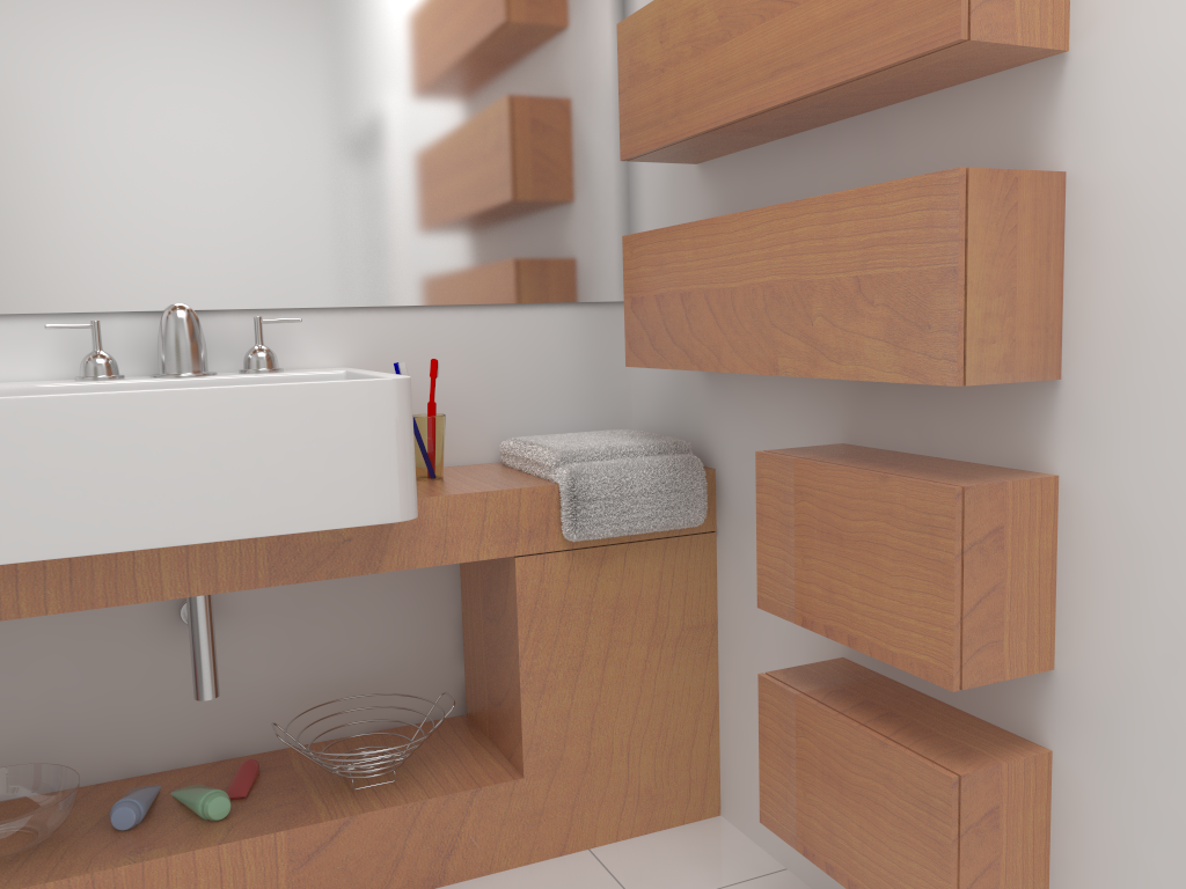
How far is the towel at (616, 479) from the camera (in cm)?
205.8
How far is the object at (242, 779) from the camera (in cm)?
190.0
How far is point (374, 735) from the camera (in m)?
1.85
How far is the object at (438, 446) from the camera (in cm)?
196.7
